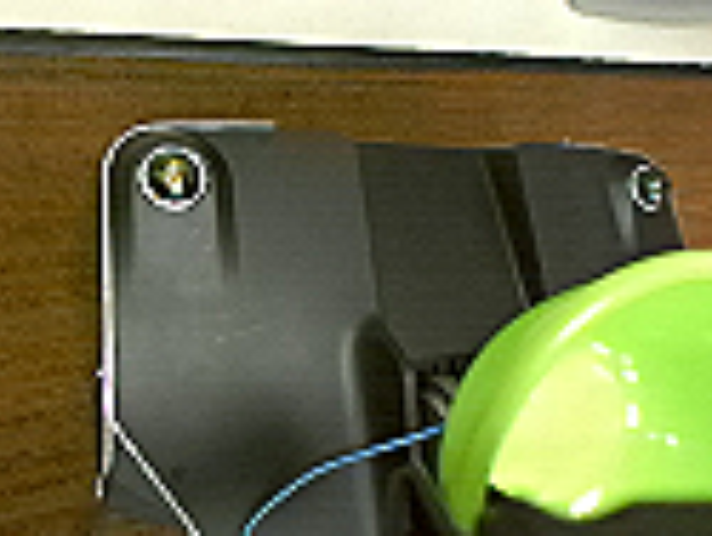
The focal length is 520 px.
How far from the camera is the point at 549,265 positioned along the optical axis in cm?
55.2

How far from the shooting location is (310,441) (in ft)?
1.357

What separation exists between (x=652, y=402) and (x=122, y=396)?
1.173 ft

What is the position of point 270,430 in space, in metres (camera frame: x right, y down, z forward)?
(-0.068, 0.129, 0.409)

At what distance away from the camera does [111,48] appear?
2.355 ft

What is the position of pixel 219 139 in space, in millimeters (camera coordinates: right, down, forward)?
(-122, -115, 459)

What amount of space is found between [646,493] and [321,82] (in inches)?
28.34

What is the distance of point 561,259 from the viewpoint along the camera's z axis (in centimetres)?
56.0

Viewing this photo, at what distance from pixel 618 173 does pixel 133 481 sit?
0.598 metres

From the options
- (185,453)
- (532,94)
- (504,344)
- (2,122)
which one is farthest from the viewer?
(532,94)

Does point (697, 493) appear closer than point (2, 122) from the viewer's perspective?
Yes

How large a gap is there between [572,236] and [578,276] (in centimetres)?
4.6

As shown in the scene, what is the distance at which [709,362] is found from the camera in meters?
0.136

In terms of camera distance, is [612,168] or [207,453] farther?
[612,168]

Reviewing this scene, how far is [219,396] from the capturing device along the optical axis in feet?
1.331

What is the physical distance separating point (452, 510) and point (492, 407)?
27 mm

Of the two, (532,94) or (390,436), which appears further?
(532,94)

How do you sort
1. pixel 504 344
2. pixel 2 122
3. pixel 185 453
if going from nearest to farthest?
pixel 504 344
pixel 185 453
pixel 2 122

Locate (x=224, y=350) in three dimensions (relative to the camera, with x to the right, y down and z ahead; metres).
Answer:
(-0.106, 0.067, 0.417)

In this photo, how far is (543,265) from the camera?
0.549 m

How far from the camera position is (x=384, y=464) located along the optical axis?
41.9 cm

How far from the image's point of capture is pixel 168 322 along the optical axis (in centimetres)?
40.9

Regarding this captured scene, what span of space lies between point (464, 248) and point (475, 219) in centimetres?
4.1
